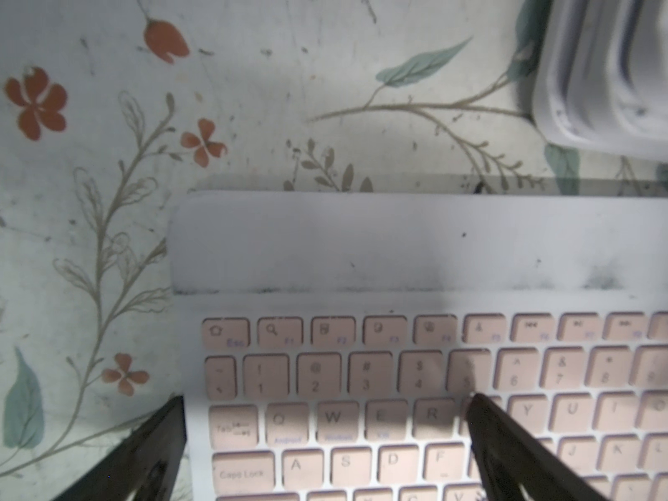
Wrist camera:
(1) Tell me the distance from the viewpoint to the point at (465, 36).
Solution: 0.08 metres
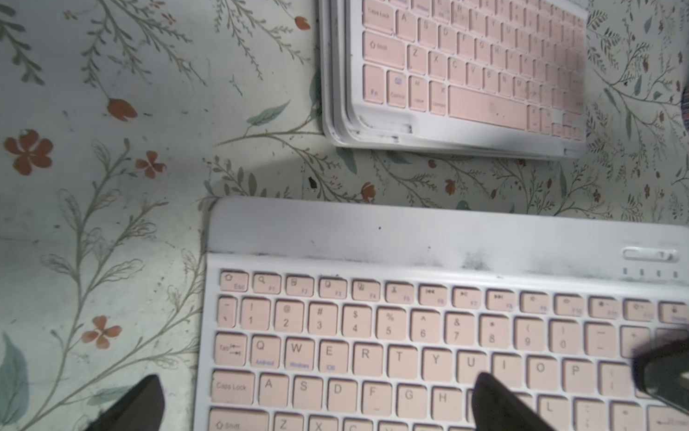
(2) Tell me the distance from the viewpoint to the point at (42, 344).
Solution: 0.12 metres
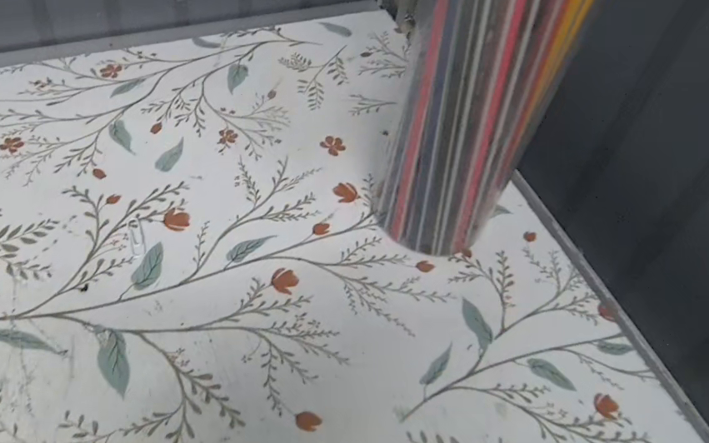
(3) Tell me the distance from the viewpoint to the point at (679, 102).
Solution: 0.32 metres
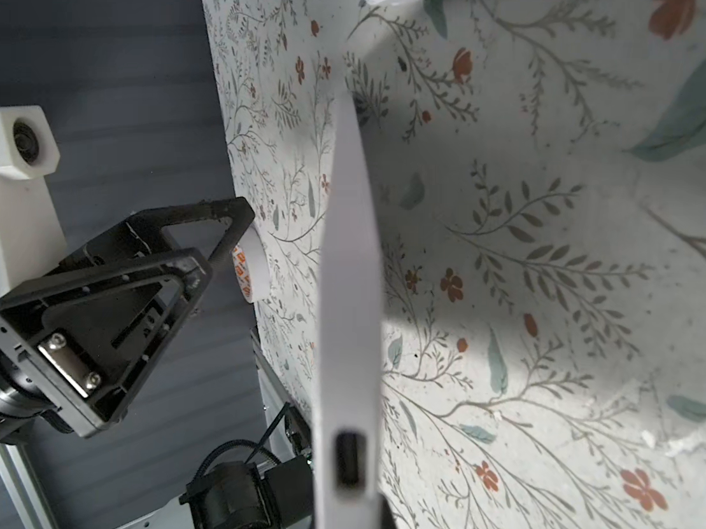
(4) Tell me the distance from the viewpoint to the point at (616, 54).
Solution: 0.12 metres
